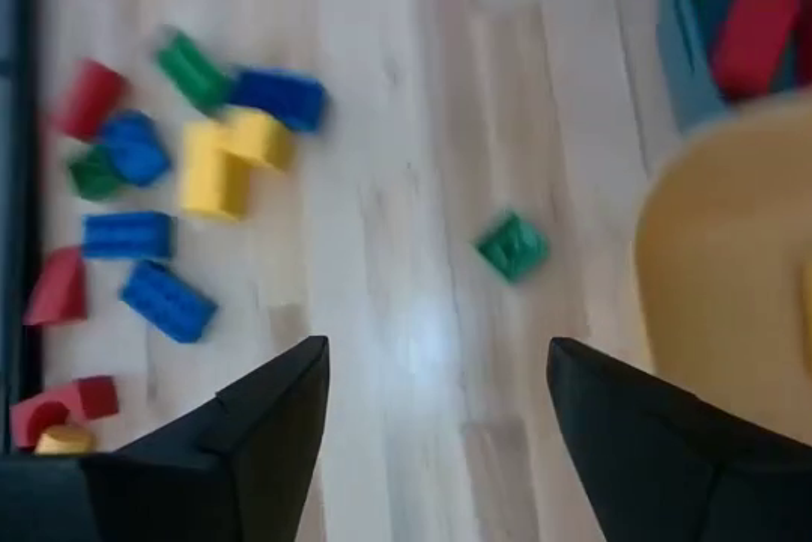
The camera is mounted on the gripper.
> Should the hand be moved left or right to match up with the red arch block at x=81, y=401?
From what I can see, left.
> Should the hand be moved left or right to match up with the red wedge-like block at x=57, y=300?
From what I can see, left.
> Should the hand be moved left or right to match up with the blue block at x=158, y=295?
From what I can see, left.
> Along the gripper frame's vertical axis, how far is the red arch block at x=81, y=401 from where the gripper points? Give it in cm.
You'd move 13.7 cm down.
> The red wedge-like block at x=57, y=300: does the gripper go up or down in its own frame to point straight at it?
The gripper should go down.
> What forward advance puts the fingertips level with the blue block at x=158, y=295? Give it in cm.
The blue block at x=158, y=295 is 21.0 cm ahead.
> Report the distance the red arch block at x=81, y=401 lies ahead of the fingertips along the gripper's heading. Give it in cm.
Approx. 18.2 cm.
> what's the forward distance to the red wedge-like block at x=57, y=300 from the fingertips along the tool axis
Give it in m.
0.228 m from the fingertips.
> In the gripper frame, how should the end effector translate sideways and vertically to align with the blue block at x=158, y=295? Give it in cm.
The gripper should go 17.5 cm left and 7.1 cm down.
